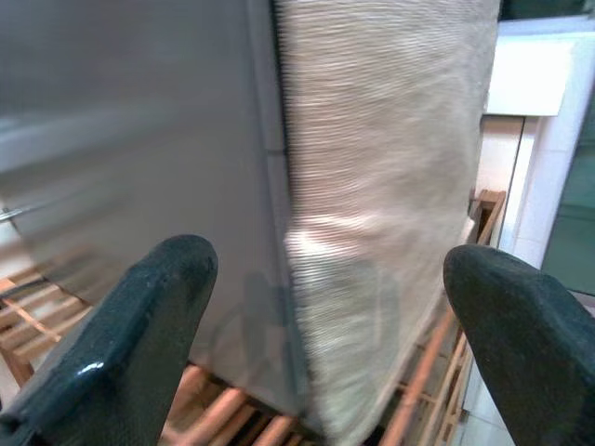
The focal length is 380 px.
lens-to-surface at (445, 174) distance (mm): 271
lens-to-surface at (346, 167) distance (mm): 175
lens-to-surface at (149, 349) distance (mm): 65
